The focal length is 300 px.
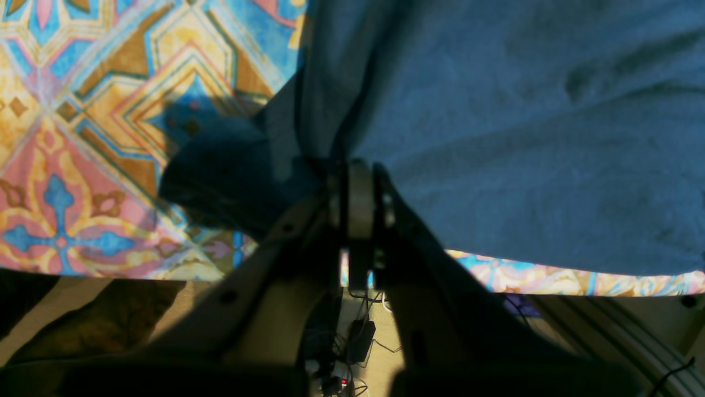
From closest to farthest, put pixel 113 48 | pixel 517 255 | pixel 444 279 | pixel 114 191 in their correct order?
pixel 444 279 → pixel 113 48 → pixel 114 191 → pixel 517 255

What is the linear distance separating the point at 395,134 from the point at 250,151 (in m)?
0.07

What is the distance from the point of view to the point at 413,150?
5.68 inches

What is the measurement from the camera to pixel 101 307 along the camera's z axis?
0.53m

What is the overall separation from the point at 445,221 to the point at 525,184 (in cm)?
5.1

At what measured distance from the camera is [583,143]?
0.17 m

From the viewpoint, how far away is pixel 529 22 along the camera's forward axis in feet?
0.44

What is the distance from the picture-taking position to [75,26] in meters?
0.12

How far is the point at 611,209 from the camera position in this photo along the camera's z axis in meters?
0.19

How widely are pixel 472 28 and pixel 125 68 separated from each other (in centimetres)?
15.2

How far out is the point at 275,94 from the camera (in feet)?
0.45

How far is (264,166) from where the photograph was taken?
138mm

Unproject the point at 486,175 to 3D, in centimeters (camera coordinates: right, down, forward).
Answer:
(6.9, -1.4, 16.0)

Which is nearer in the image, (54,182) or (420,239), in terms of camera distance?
(420,239)

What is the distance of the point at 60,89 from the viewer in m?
0.13

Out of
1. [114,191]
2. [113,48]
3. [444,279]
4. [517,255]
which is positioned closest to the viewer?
[444,279]

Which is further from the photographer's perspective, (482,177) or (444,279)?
(482,177)

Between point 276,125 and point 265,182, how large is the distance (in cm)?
2.6

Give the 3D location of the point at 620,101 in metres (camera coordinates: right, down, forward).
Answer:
(0.142, -0.054, 0.160)

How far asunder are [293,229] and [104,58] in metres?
0.12

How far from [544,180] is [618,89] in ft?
0.19

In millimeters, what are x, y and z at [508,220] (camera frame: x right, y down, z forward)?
(88, 11, 175)
